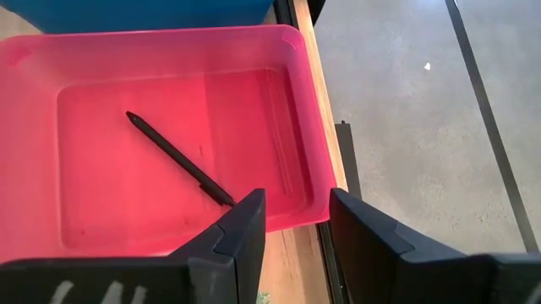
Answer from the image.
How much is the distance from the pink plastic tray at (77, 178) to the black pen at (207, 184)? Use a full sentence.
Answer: The segment joining the pink plastic tray at (77, 178) and the black pen at (207, 184) has a length of 12.5 cm.
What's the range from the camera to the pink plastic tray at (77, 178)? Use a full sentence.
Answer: Along the camera's viewing axis, the pink plastic tray at (77, 178) is 26.3 cm out.
